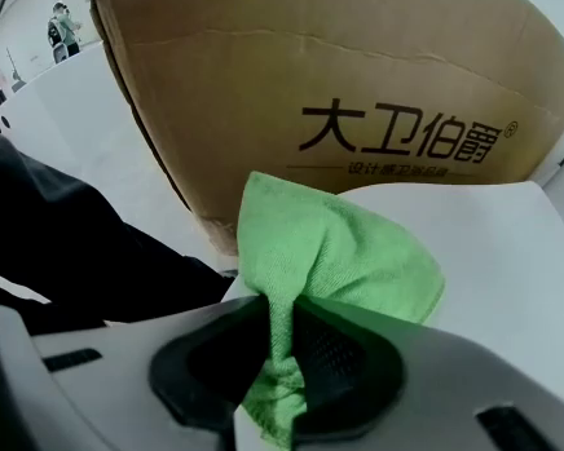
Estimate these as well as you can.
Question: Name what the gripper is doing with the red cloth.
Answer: The cloth is green, and the gripper is holding it.

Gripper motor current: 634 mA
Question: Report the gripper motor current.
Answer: The gripper motor current is 634 mA.

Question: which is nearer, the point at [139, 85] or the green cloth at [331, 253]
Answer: Closer: the green cloth at [331, 253]

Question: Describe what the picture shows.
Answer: A black gripper holds a green cloth over a smooth white surface, with a printed cardboard box behind it.

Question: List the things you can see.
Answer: Green cloth, cardboard box, black gripper, white surface, dark sleeve or trouser leg, person in background

